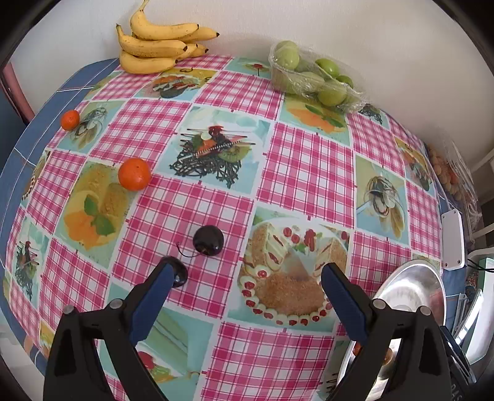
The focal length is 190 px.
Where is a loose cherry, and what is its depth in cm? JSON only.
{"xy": [208, 240], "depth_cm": 15.9}
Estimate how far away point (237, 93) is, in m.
0.256
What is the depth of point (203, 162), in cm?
20.8
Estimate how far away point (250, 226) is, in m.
0.188
